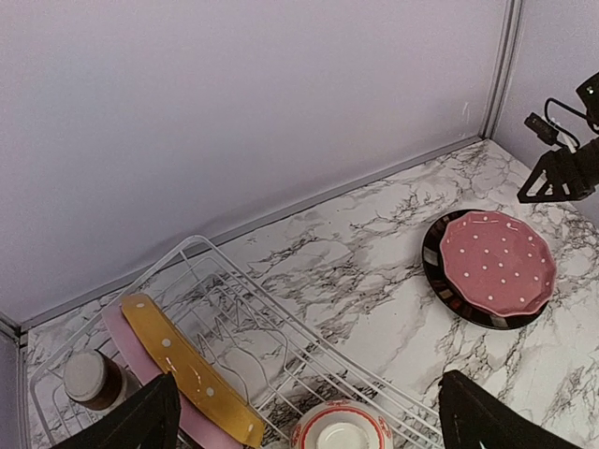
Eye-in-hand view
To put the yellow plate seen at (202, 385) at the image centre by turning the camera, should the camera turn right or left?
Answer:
left
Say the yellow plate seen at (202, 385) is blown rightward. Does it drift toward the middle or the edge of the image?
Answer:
the middle
